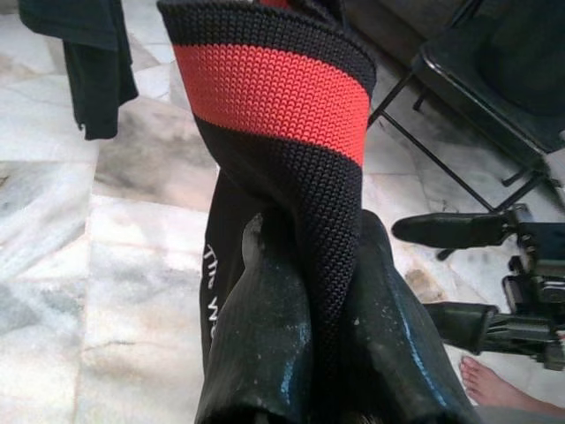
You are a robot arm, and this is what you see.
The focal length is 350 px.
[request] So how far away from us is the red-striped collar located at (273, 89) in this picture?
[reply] 2.4 in
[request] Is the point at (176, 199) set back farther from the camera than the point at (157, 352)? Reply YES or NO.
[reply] YES
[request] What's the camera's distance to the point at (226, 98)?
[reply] 2.5 in
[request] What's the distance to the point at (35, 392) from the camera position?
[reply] 25.1 in
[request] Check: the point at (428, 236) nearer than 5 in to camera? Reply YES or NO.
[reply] NO
